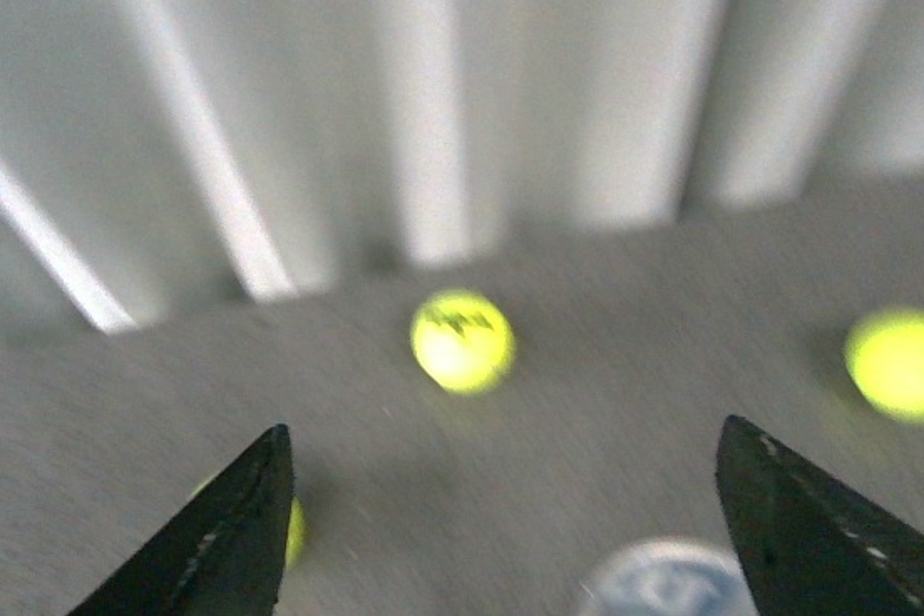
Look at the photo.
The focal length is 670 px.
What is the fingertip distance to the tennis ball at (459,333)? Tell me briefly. Around 376 mm to the tennis ball at (459,333).
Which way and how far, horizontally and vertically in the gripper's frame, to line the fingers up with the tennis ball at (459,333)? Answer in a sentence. Go 12 mm to the right and 186 mm down.
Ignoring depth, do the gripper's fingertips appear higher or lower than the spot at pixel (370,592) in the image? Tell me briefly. In the image, the gripper's fingertips appear higher than the spot at pixel (370,592).
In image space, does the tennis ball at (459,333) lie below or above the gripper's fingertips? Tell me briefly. The tennis ball at (459,333) appears above the gripper's fingertips in the camera image.
